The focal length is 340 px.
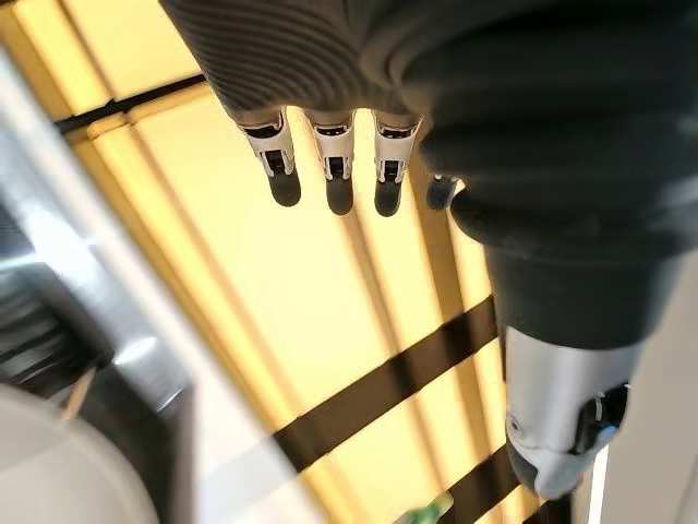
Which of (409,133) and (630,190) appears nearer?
(630,190)

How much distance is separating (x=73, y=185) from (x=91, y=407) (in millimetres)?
129

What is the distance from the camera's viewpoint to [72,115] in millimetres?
200

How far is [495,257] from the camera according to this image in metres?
0.06

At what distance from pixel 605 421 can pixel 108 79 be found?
282 millimetres

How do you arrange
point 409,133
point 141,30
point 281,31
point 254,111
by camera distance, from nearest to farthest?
point 281,31
point 254,111
point 409,133
point 141,30

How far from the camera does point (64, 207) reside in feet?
0.64

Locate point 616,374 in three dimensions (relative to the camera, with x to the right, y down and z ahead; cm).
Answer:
(4.9, 1.7, 6.5)

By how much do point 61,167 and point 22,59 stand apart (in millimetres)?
59

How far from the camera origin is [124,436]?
6.68 inches

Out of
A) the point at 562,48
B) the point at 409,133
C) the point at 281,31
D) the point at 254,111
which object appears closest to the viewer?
the point at 562,48

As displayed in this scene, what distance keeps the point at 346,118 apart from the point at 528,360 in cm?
10.2

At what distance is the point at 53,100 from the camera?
193 mm

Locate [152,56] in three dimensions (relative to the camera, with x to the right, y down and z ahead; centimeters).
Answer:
(-12.4, -13.7, 20.7)

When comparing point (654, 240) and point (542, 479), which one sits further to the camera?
point (542, 479)

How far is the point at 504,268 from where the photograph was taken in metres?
0.06

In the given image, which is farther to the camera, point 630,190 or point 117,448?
point 117,448

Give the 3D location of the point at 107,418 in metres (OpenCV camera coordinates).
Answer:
(-0.120, 0.066, 0.165)

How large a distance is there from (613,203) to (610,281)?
13 mm

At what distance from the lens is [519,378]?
0.07 metres

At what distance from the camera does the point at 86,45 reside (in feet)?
0.63

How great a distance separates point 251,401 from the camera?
0.31m

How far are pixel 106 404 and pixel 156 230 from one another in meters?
0.12
